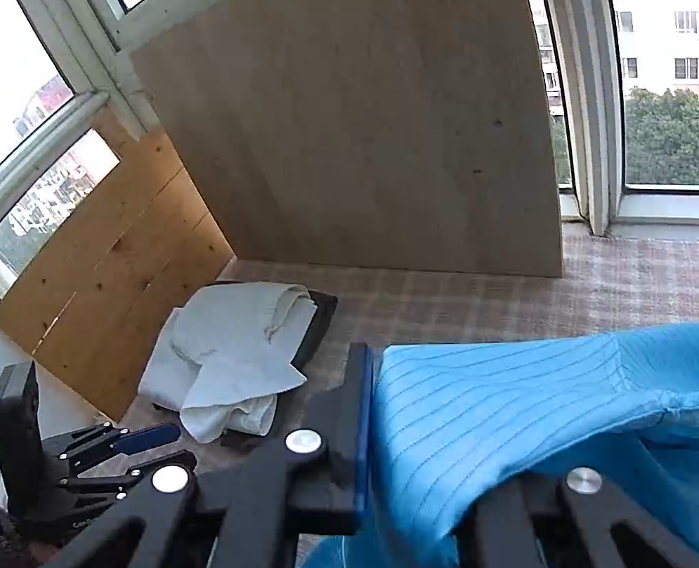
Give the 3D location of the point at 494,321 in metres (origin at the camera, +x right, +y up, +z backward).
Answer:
(0.167, -0.045, -0.484)

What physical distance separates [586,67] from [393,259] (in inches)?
14.28

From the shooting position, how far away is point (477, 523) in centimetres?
6.2

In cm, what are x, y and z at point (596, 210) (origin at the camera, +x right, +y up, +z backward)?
(30.8, 8.6, -47.3)

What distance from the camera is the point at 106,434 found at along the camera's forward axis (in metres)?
0.260

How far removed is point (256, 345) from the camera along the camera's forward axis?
53.0 centimetres

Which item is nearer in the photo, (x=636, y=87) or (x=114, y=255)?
(x=636, y=87)

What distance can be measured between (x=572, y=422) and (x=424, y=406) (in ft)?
0.111

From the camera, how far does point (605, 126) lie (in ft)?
1.300

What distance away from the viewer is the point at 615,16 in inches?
12.70

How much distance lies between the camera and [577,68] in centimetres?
35.8

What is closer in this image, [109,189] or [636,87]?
[636,87]

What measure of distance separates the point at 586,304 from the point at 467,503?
17.58 inches

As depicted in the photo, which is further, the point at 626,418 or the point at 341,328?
the point at 341,328

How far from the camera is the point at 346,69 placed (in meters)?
0.435

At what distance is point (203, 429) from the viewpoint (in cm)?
46.4

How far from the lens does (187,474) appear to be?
74 millimetres

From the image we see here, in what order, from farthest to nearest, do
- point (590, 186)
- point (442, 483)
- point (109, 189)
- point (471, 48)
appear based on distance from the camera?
point (109, 189) → point (590, 186) → point (471, 48) → point (442, 483)

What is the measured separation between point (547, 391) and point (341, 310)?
0.510 metres

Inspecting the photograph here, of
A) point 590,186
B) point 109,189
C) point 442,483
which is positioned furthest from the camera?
point 109,189

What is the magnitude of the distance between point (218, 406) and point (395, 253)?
1.019ft

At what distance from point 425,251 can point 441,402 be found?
19.01 inches

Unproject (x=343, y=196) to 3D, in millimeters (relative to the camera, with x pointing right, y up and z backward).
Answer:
(-8, 117, -578)
